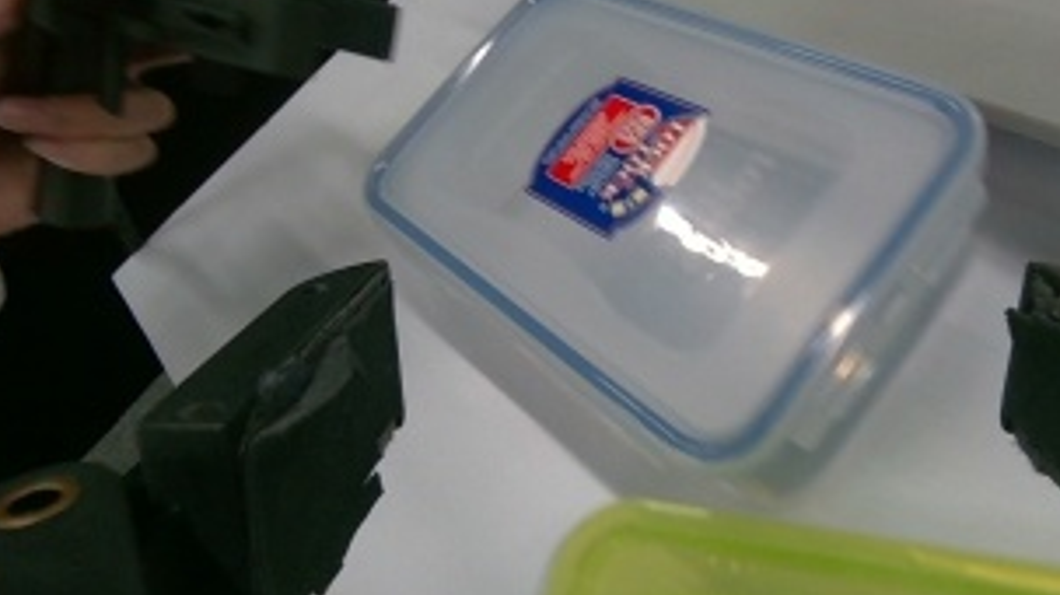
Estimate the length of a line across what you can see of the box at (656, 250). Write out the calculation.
Physical size: about 15.3 cm
Endpoints: (593, 455), (726, 27)
Apparent size = sqrt((726 - 593)^2 + (455 - 27)^2) = 448 px
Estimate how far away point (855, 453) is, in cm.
23.3
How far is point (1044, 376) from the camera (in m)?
0.086
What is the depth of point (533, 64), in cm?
28.1
